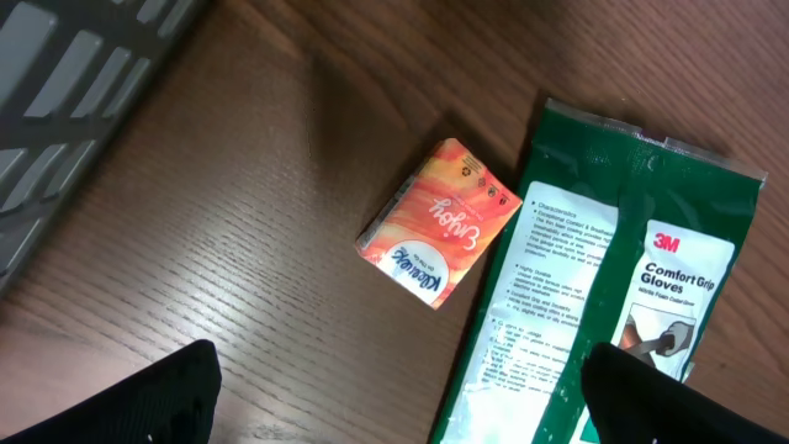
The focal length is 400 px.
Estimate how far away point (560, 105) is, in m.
0.234
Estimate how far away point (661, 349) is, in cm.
22.8
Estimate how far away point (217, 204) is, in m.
0.207
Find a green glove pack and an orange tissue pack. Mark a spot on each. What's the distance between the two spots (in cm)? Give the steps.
Green glove pack: at (592, 307), depth ≈ 22.1 cm
Orange tissue pack: at (439, 222), depth ≈ 20.2 cm
Difference across the image ≈ 9.9 cm
Depth difference = 22.1 - 20.2 = 1.9 cm
Straight-line distance = sqrt(difference across the image^2 + depth difference^2) = sqrt(9.9^2 + 1.9^2) = 10.1 cm
